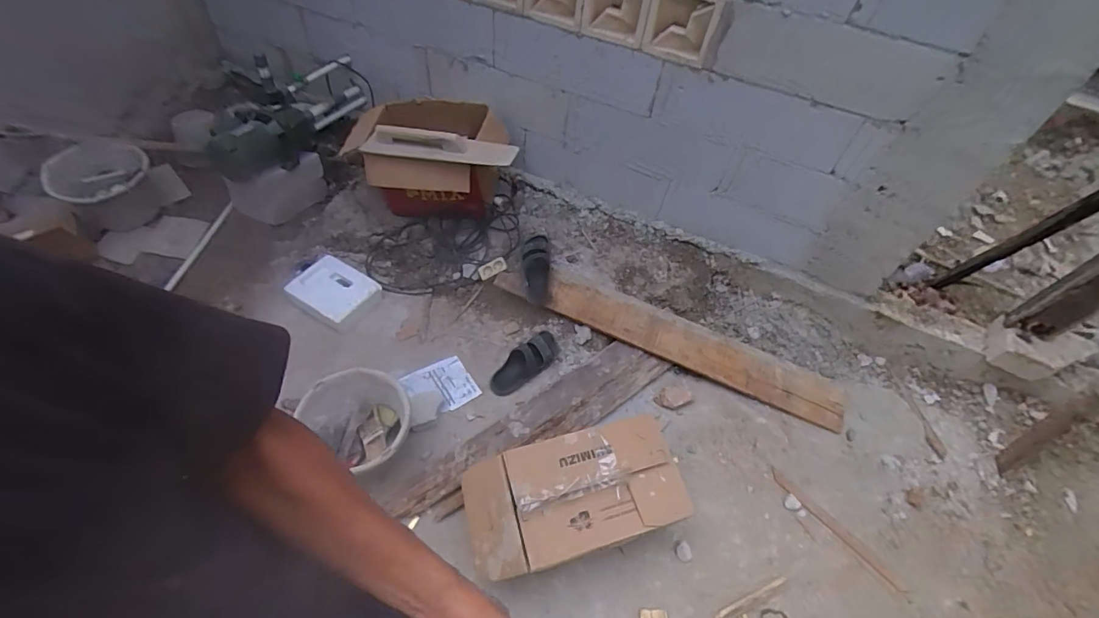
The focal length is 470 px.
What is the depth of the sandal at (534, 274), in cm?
166.4
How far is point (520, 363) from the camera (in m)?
1.542
